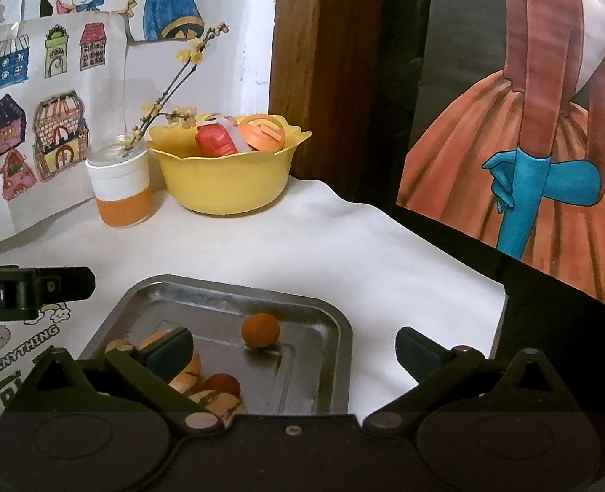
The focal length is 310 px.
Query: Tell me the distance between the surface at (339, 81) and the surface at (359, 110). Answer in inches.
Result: around 4.1 in
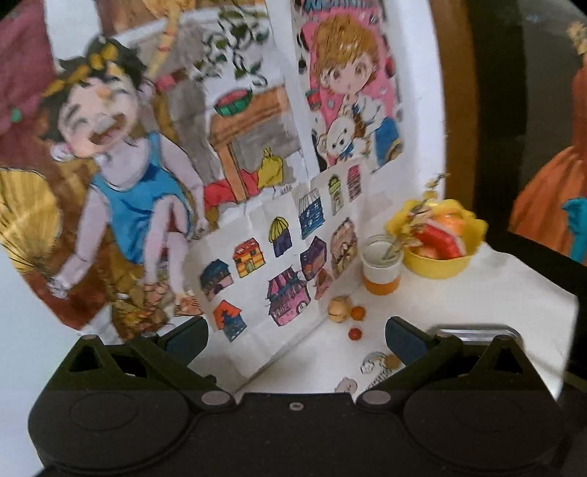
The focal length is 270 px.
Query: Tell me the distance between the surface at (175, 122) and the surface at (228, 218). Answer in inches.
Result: around 5.3 in
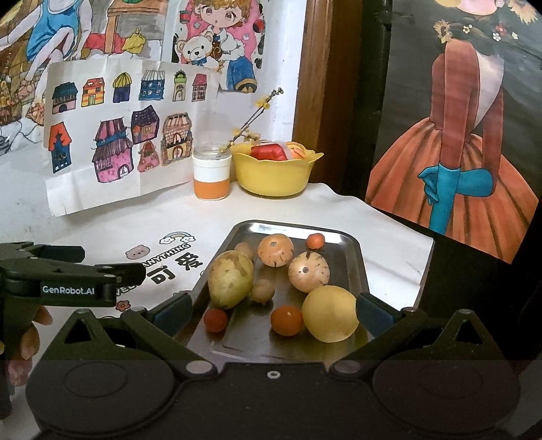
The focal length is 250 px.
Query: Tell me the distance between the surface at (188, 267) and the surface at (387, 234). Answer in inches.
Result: around 14.9 in
